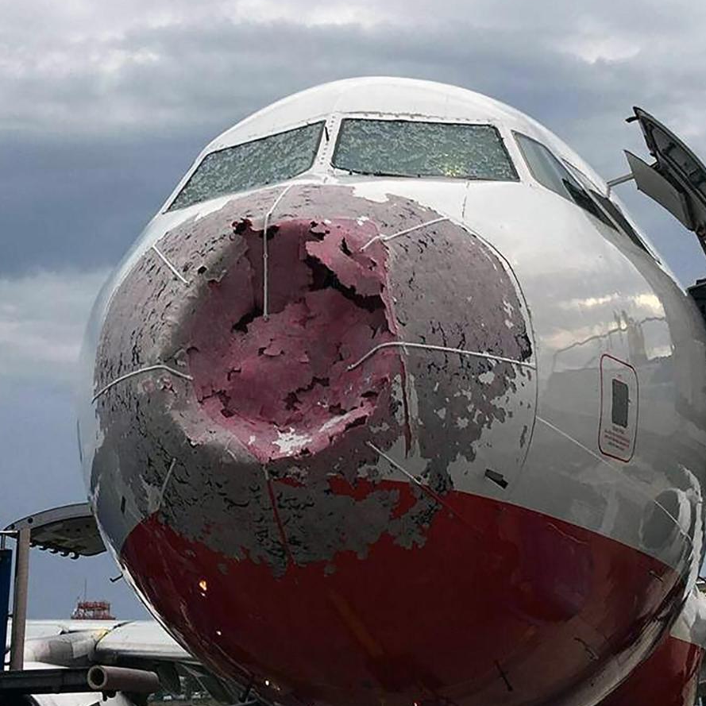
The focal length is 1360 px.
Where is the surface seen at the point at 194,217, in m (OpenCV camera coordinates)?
(-0.76, -0.65, 6.55)

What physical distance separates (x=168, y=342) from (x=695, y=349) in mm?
3539

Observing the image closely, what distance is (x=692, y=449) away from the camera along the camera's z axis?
7261 mm

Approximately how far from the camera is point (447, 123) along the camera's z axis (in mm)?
7769

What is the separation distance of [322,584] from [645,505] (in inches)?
74.4

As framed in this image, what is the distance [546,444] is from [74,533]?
925 centimetres

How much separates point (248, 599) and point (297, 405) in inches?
38.1

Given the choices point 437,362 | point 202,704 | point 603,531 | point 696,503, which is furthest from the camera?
point 202,704

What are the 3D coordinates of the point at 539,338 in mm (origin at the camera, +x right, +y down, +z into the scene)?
(814, -62, 5939)

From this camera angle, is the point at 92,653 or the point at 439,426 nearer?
the point at 439,426

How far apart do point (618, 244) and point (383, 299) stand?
101 inches

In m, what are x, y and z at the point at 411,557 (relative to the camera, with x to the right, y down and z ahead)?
(0.24, 0.83, 5.53)

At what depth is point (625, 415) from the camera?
6.41 meters

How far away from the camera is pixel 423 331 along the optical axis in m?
5.40

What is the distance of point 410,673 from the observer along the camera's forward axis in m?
5.96

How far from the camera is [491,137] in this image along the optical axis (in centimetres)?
772

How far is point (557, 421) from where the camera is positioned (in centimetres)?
592

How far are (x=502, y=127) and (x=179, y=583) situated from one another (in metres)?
3.42

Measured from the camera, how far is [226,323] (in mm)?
5529

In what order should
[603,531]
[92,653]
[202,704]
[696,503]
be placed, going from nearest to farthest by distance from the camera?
1. [603,531]
2. [696,503]
3. [92,653]
4. [202,704]

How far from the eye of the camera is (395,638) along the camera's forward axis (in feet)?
19.0

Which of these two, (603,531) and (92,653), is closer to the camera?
(603,531)
